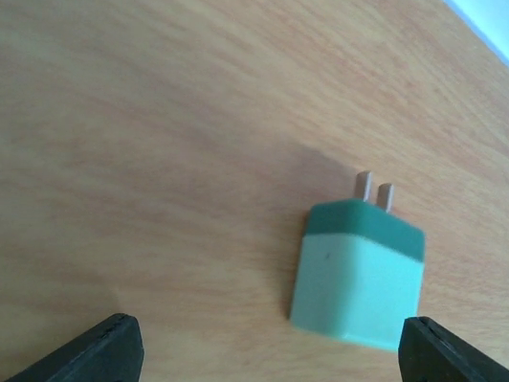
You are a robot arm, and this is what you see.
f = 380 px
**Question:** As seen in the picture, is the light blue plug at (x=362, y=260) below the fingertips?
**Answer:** No.

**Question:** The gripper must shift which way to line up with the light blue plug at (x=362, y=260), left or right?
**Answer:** The answer is right.

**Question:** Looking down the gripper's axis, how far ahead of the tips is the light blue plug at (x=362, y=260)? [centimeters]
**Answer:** The light blue plug at (x=362, y=260): 2.6 cm.

